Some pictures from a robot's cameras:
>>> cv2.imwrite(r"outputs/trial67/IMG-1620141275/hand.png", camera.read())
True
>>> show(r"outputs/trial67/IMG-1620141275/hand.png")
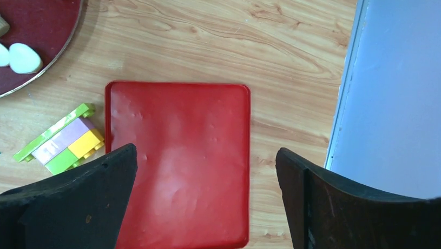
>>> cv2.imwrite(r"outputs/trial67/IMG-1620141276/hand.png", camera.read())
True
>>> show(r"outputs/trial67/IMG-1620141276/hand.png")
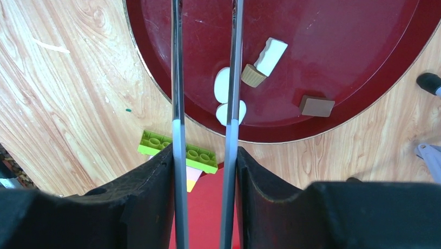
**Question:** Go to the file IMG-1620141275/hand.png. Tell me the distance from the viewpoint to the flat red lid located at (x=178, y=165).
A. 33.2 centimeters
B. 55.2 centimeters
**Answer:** A

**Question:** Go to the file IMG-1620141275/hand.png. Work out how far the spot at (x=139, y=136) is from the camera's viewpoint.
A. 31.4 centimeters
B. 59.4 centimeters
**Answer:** A

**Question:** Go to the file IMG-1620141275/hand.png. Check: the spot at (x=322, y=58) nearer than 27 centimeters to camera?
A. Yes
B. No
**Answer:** B

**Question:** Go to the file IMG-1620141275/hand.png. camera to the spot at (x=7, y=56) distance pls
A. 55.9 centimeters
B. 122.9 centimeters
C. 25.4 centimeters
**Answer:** C

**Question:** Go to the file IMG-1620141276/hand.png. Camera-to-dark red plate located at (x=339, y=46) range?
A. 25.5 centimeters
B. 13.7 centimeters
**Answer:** A

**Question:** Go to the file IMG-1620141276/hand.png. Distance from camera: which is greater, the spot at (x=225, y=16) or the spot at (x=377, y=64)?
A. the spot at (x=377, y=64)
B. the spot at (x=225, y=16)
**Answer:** A

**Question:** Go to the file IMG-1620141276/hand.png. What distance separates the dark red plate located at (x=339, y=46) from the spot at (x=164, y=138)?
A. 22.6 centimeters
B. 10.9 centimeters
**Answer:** A

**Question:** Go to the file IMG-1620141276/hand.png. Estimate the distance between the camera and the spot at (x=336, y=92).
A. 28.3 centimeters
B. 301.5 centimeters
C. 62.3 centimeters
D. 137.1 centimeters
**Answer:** A

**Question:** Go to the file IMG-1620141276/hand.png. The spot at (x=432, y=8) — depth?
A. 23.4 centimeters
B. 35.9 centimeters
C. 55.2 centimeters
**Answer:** A

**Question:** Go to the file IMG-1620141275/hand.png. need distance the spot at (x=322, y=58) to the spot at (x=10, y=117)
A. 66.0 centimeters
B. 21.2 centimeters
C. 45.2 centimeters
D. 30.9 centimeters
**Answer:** C

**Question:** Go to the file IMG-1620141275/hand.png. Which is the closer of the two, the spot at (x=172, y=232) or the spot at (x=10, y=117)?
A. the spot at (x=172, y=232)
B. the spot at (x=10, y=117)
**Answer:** B

